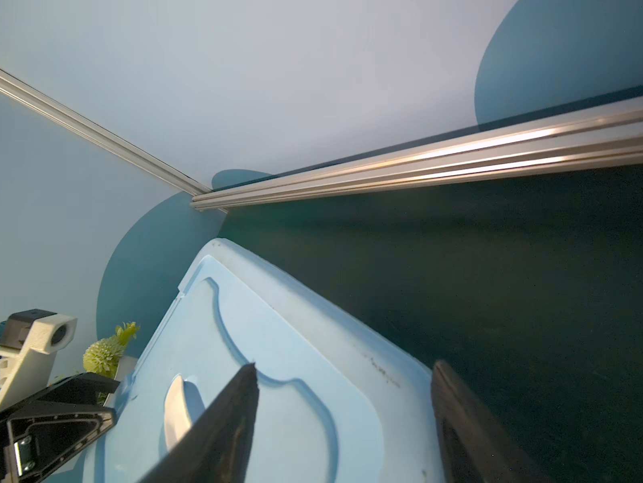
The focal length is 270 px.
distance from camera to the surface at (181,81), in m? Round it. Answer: 0.38 m.
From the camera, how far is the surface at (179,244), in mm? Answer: 803 mm.
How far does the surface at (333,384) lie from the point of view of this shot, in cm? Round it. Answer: 13 cm.
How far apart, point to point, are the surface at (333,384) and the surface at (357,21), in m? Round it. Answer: 0.25 m.
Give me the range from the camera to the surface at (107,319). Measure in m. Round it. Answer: 0.72 m.
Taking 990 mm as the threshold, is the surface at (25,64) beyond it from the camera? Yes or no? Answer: No.
